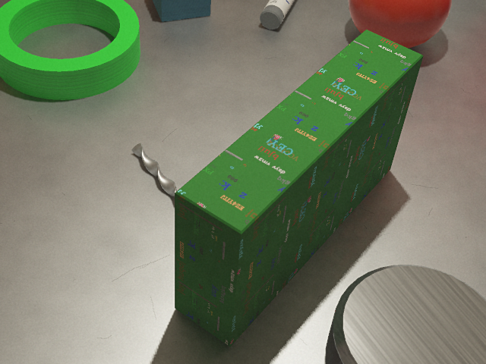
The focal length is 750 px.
distance from point [426, 287] to the box at pixel [288, 184]	9.3 centimeters
distance from camera to the box at pixel [288, 184]	33.9 centimeters
distance camera to point [482, 337]	35.5 centimeters
distance from camera to point [402, 25]	53.1 centimeters
point [426, 287] depth from viewpoint	37.4 centimeters
camera-to-point [367, 325] distance	35.6 centimeters
